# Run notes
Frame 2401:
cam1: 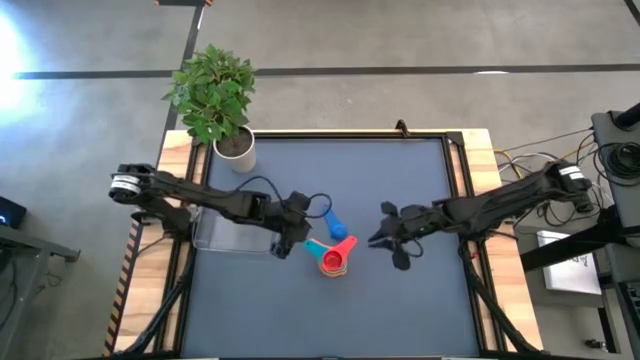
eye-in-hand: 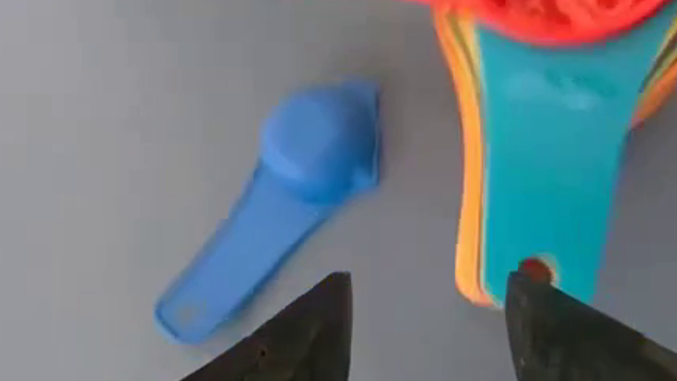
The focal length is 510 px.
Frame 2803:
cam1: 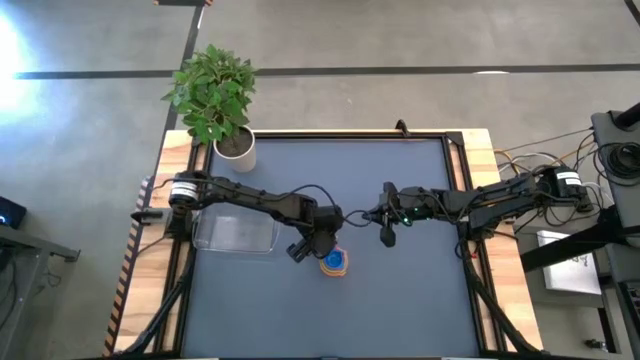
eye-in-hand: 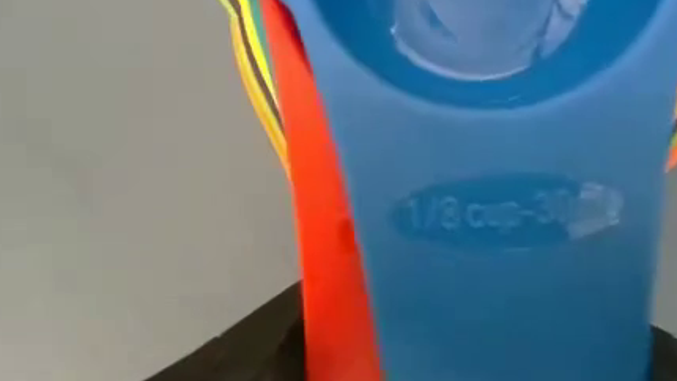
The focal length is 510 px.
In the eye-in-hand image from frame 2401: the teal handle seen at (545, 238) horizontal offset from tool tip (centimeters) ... right by 3
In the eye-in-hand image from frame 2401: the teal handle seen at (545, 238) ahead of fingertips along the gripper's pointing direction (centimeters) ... 3
